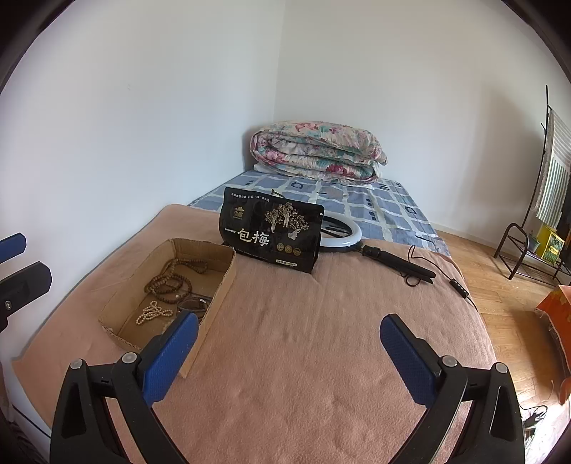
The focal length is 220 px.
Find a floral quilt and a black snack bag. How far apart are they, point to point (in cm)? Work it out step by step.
Floral quilt: at (318, 150), depth: about 108.2 cm
Black snack bag: at (268, 227), depth: about 47.8 cm
Offset across the image: about 51.7 cm
Depth offset = 108.2 - 47.8 = 60.4 cm
Straight-line distance = sqrt(offset across the image^2 + depth offset^2) = sqrt(51.7^2 + 60.4^2) = 79.5 cm
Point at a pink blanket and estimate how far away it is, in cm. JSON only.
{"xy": [292, 377], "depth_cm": 27.6}
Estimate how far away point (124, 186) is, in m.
0.47
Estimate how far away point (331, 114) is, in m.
1.34
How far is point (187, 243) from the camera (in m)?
0.44
